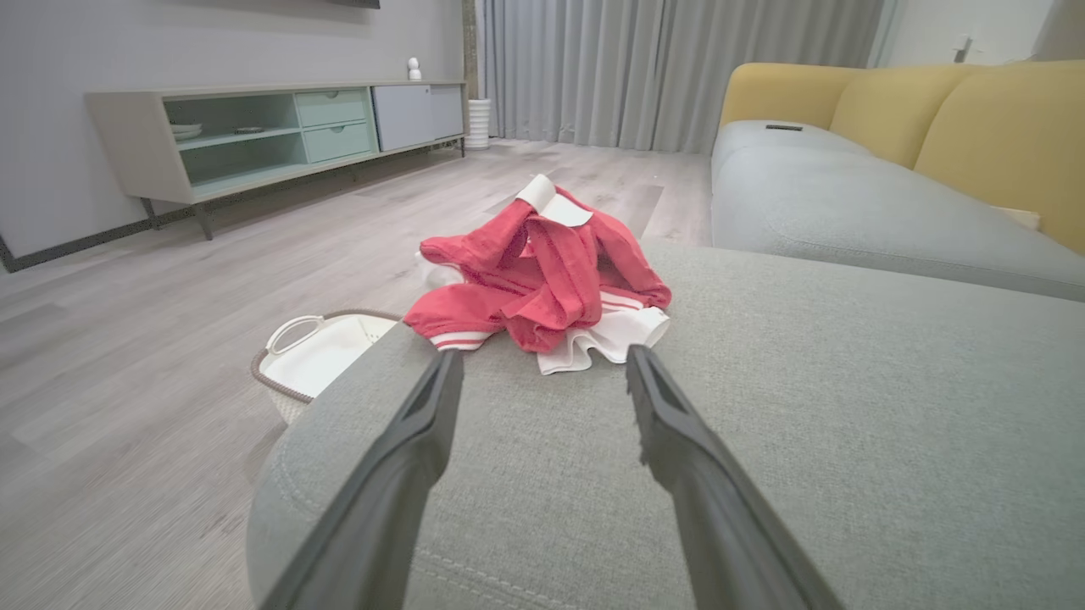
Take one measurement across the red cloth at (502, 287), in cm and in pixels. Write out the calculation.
Actual span ≈ 19.4 cm
Opposite edges: (407, 324), (633, 237)
Apparent span = √((633 - 407)² + (324 - 237)²) = 242 px
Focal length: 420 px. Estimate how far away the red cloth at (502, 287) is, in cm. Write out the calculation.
Depth = focal length × actual span / apparent span = 420 × 19.4 / 242 = 33.7 cm
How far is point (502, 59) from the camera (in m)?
3.76
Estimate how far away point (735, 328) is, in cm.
33.7
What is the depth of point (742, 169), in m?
1.25
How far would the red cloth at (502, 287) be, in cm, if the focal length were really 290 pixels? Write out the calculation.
Depth = focal length × actual span / apparent span = 290 × 19.4 / 242 = 23.2 cm
